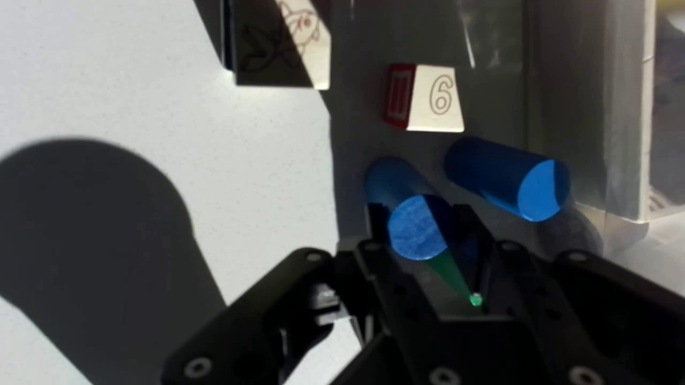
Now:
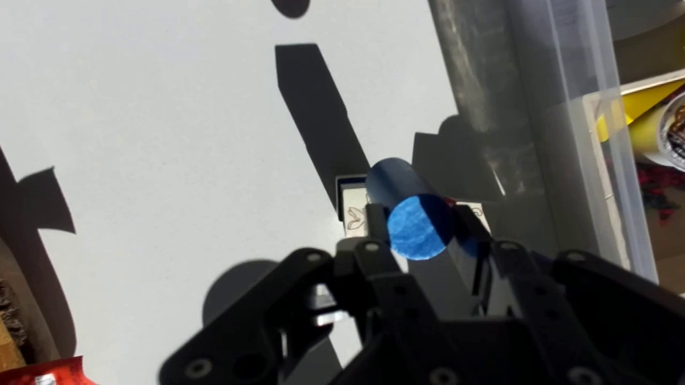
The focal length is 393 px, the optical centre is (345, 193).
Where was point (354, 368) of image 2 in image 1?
on the gripper
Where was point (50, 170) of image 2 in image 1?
out of view
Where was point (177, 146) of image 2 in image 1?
out of view
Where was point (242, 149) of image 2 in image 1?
out of view
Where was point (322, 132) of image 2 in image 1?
out of view
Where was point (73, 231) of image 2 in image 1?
out of view
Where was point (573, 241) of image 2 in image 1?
[555, 135]
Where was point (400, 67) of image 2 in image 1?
out of view
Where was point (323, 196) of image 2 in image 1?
[199, 34]
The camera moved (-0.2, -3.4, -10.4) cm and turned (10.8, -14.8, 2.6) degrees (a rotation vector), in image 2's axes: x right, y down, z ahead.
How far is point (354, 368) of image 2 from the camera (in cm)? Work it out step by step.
In image 1: it moves with the camera, so can't triangulate
Depth ≈ 8.2 cm
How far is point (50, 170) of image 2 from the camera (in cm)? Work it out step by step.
In image 1: out of view, so can't triangulate
Depth ≈ 27.8 cm
